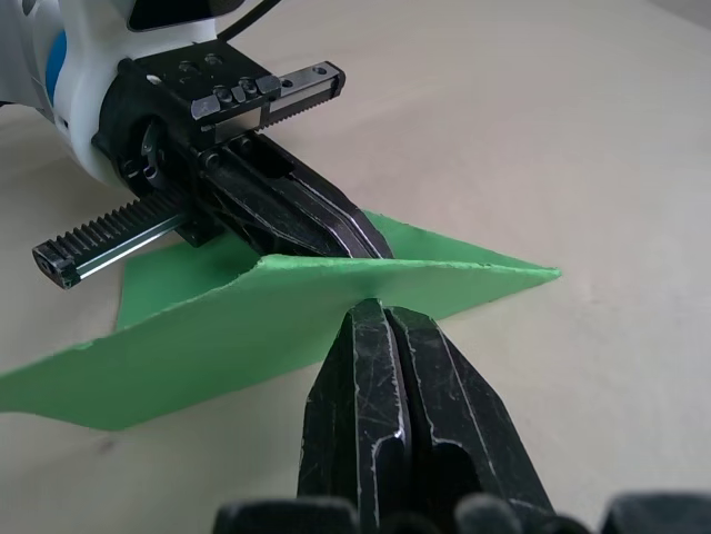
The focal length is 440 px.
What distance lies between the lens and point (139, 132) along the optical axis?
0.134 metres

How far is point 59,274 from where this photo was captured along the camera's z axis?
0.376ft

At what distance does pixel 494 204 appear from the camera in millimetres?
165

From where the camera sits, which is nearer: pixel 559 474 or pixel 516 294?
pixel 559 474

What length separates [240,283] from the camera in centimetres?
7.7

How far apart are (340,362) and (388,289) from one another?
0.032 metres

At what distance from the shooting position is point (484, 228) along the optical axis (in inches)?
6.23

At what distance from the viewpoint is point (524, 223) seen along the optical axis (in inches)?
6.20

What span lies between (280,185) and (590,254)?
105mm

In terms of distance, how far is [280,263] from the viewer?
7.8 cm

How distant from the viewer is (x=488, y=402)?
6.6 cm

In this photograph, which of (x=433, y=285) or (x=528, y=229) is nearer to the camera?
(x=433, y=285)

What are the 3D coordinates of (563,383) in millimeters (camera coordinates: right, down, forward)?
(58, 33, 121)

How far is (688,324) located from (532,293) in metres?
0.044

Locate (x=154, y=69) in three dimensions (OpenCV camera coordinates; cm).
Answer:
(-5.9, -5.7, 12.6)

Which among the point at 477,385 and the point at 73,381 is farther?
the point at 73,381

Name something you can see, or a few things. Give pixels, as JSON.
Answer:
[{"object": "sheet", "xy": [212, 335]}]

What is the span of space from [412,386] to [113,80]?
130 mm
